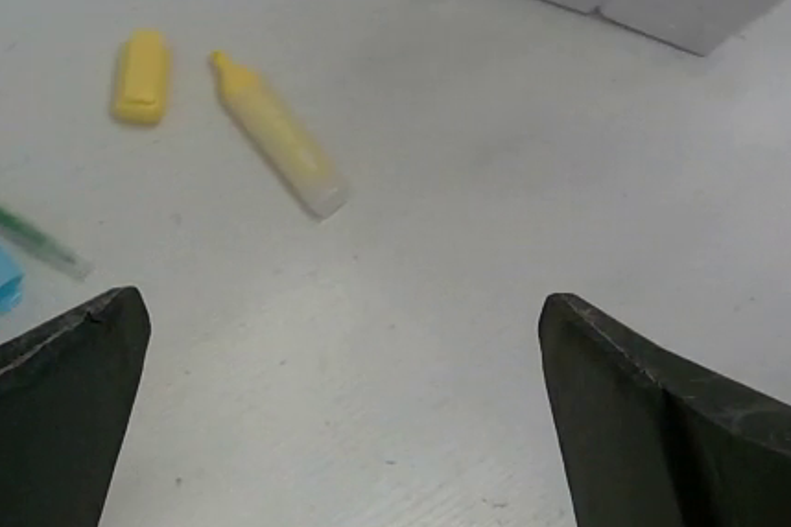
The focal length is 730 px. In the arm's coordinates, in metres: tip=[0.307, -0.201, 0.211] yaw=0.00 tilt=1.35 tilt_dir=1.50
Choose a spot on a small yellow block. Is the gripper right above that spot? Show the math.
Small yellow block: pixel (144, 67)
Where the gripper would land: (223, 448)
Offset right in the image ≈ -0.057 m
Offset up in the image ≈ 0.171 m
Image right, in the arm's axes = (cos(yaw), sin(yaw)) = (cos(0.00), sin(0.00)) = (1.000, 0.000)
Image up, in the arm's axes = (-sin(yaw), cos(yaw)) = (0.000, 1.000)
Move = offset right × image right + offset up × image up = -0.057 × (1.000, 0.000) + 0.171 × (0.000, 1.000) = (-0.057, 0.171) m
Goal = tip + move = (0.307, -0.201) + (-0.057, 0.171) = (0.250, -0.030) m
Length of the move = √((-0.057)² + 0.171²) = 0.180 m
Lined up (within 0.02 m)? 0.180 ≥ 0.02, so no
